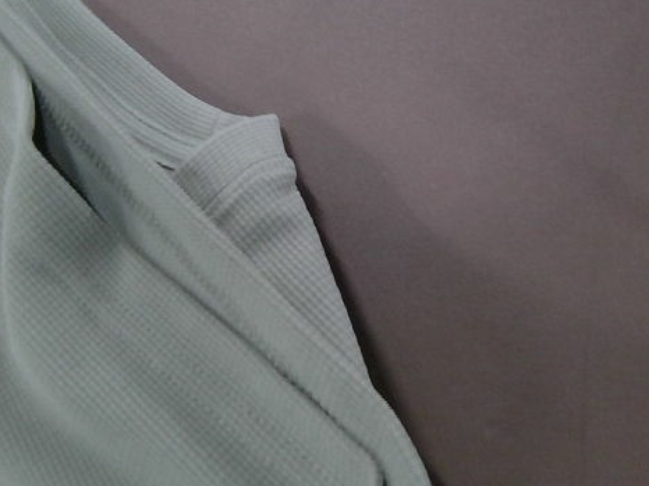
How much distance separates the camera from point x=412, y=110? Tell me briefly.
Looks like 20.0 centimetres.
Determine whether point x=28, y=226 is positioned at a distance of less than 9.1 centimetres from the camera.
No.
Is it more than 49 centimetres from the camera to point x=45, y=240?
No.
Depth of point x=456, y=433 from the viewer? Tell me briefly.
Depth: 19.1 centimetres.
